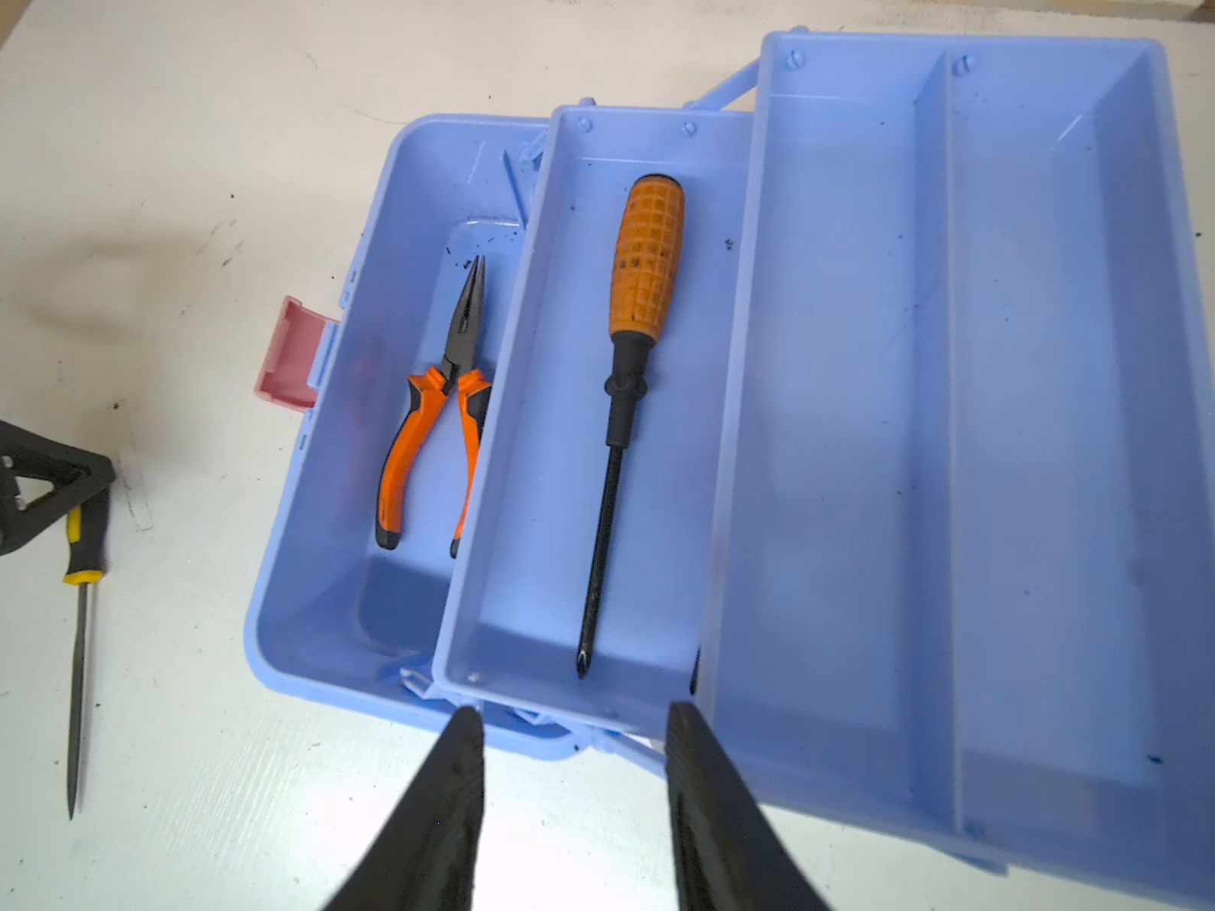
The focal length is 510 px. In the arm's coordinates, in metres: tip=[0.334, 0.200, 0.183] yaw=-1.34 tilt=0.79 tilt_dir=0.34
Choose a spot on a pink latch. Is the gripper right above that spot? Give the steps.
Pink latch: at (289, 384)
Where the gripper would land: (593, 681)
Offset right in the picture: about -0.147 m
Offset up in the picture: about 0.123 m
Picture right, in the arm's axes = (cos(yaw), sin(yaw)) = (cos(-1.34), sin(-1.34)) = (0.229, -0.973)
Picture up, in the arm's axes = (-sin(yaw), cos(yaw)) = (0.973, 0.229)
Move = offset right * picture right + offset up * picture up = -0.147 * (0.229, -0.973) + 0.123 * (0.973, 0.229) = (0.086, 0.171) m
Goal = tip + move = (0.334, 0.200) + (0.086, 0.171) = (0.420, 0.371) m
Length of the move = sqrt(0.086^2 + 0.171^2) = 0.191 m
Lined up (within 0.02 m)? 0.191 >= 0.02, so no
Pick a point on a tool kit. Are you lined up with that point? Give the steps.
Tool kit: at (922, 523)
Where the gripper would land: (593, 681)
Offset right in the picture: about 0.100 m
Offset up in the picture: about 0.044 m
Picture right, in the arm's axes = (cos(yaw), sin(yaw)) = (cos(-1.34), sin(-1.34)) = (0.229, -0.973)
Picture up, in the arm's axes = (-sin(yaw), cos(yaw)) = (0.973, 0.229)
Move = offset right * picture right + offset up * picture up = 0.100 * (0.229, -0.973) + 0.044 * (0.973, 0.229) = (0.066, -0.087) m
Goal = tip + move = (0.334, 0.200) + (0.066, -0.087) = (0.400, 0.113) m
Length of the move = sqrt(0.066^2 + (-0.087)^2) = 0.109 m
Lined up (within 0.02 m)? 0.109 >= 0.02, so no
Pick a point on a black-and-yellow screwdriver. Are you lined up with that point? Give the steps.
Black-and-yellow screwdriver: at (86, 526)
Where the gripper would land: (593, 681)
Offset right in the picture: about -0.316 m
Offset up in the picture: about 0.073 m
Picture right, in the arm's axes = (cos(yaw), sin(yaw)) = (cos(-1.34), sin(-1.34)) = (0.229, -0.973)
Picture up, in the arm's axes = (-sin(yaw), cos(yaw)) = (0.973, 0.229)
Move = offset right * picture right + offset up * picture up = -0.316 * (0.229, -0.973) + 0.073 * (0.973, 0.229) = (-0.001, 0.324) m
Goal = tip + move = (0.334, 0.200) + (-0.001, 0.324) = (0.333, 0.524) m
Length of the move = sqrt((-0.001)^2 + 0.324^2) = 0.324 m
Lined up (within 0.02 m)? 0.324 >= 0.02, so no
